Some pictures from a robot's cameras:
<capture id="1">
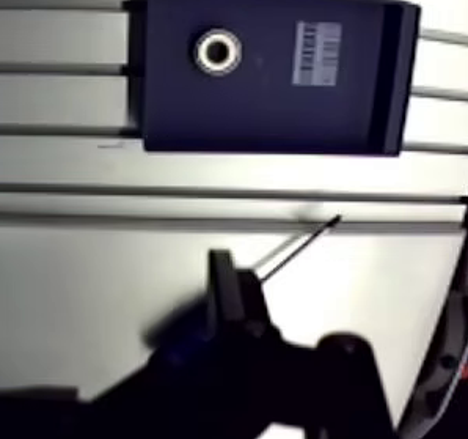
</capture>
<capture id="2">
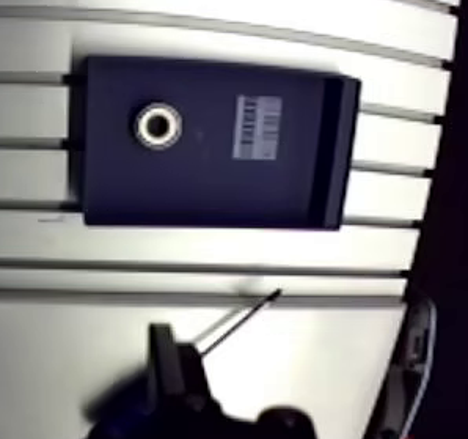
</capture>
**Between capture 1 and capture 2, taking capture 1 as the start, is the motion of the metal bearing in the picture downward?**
yes

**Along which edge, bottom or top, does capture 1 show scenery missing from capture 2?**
bottom

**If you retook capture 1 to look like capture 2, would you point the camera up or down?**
up

